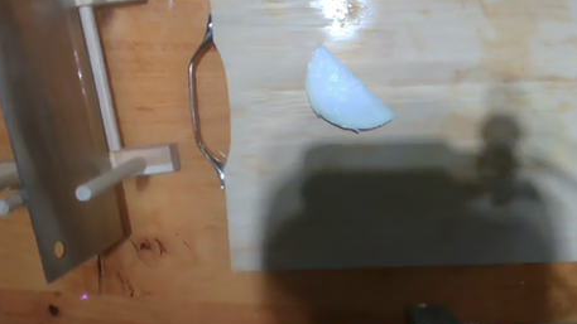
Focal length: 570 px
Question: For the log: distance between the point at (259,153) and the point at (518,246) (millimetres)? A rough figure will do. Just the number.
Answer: 198

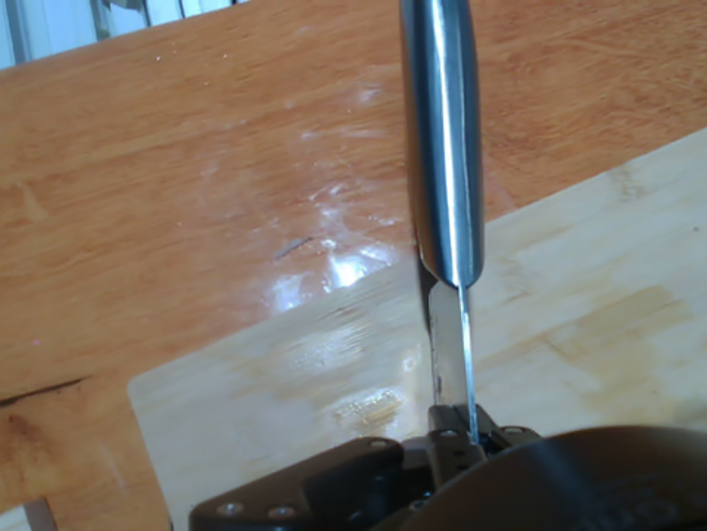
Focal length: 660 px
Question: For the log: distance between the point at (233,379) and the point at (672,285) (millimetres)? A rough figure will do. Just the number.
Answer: 195

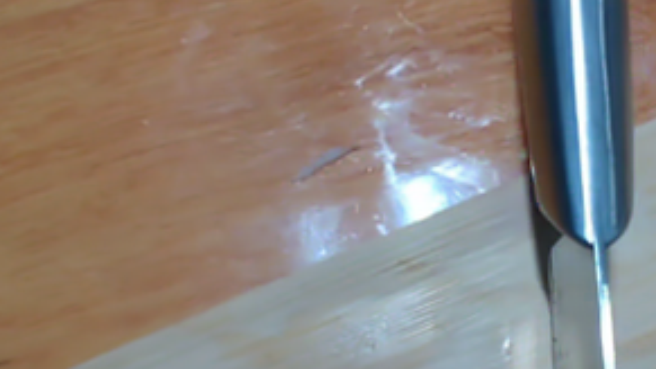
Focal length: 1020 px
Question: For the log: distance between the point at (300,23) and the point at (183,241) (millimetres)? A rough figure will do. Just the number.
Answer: 76

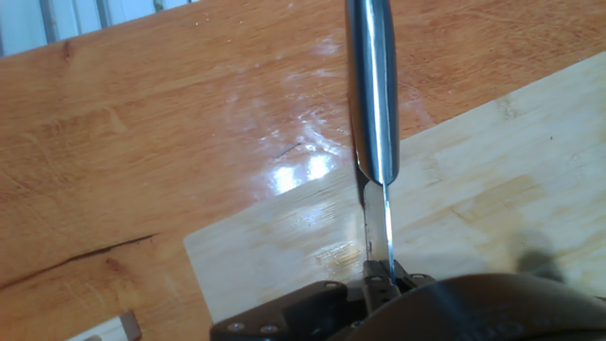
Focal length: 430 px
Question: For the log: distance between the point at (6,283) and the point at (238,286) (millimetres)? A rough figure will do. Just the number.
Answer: 177

